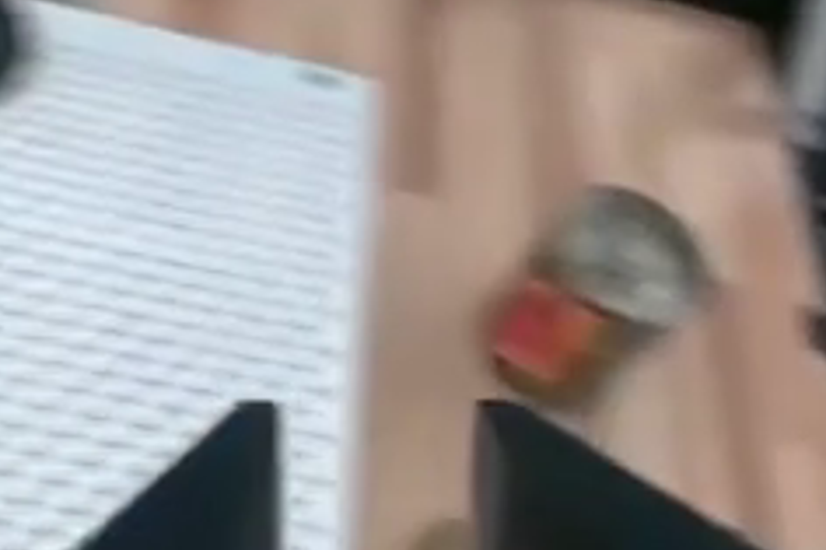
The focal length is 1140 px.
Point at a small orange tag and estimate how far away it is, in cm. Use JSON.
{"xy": [547, 324], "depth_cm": 54.6}
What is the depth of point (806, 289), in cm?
70.4
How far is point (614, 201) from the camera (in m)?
0.56
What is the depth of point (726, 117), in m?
0.79
